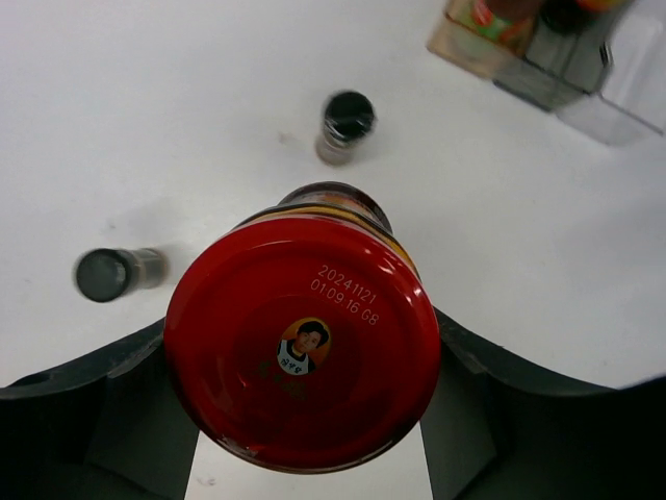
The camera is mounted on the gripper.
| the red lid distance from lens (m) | 0.101 |
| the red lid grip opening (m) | 0.066 |
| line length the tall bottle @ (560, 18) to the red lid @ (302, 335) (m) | 0.479 |
